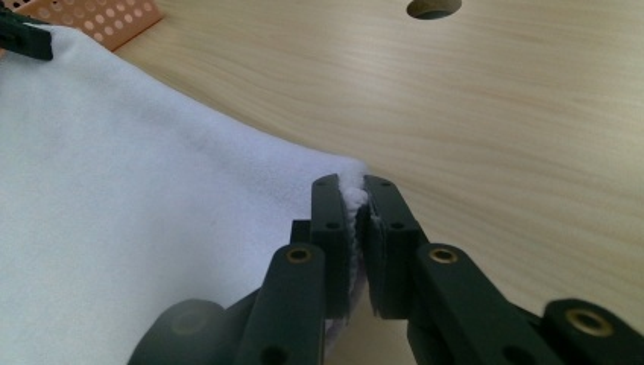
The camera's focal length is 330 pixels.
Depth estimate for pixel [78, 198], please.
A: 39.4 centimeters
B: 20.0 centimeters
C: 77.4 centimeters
B
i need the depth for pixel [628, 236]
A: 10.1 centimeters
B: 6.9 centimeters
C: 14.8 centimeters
C
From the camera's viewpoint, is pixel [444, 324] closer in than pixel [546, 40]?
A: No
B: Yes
B
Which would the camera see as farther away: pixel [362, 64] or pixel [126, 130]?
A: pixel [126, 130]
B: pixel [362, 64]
B
